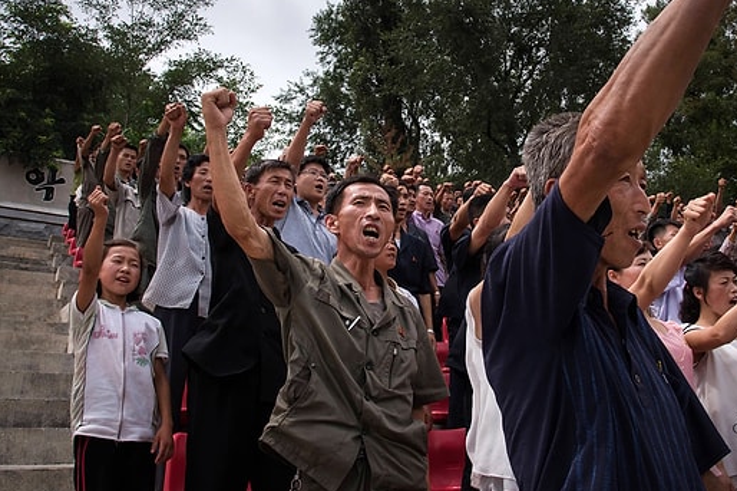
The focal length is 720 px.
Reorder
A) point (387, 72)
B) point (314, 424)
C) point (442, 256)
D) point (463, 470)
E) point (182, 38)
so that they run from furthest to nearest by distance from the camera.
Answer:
point (387, 72)
point (182, 38)
point (442, 256)
point (463, 470)
point (314, 424)

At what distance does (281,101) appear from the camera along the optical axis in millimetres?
22795

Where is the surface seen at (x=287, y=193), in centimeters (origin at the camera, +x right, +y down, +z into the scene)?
(-39, -25, 349)

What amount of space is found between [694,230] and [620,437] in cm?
169

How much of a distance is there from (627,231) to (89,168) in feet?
20.5

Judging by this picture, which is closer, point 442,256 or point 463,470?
point 463,470

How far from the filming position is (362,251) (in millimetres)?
2759

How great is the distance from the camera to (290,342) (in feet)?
8.15

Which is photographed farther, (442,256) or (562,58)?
(562,58)

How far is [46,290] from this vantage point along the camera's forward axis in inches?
311

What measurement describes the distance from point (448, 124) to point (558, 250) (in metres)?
18.6

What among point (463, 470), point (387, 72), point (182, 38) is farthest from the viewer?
point (387, 72)

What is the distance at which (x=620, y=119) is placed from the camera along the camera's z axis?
47.8 inches

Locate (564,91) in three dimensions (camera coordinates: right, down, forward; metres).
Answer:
(5.04, -3.97, 18.43)

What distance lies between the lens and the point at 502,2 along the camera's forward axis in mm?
18830

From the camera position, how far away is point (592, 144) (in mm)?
1229

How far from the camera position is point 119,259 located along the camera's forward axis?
3.61m

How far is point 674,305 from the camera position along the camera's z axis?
17.1ft

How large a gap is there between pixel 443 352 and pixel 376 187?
3.12m

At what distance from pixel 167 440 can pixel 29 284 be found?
5619 mm

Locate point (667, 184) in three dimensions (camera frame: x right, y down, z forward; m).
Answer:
(7.41, -1.51, 17.70)

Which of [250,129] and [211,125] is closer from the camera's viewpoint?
[211,125]

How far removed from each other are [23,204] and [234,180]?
10.9 meters
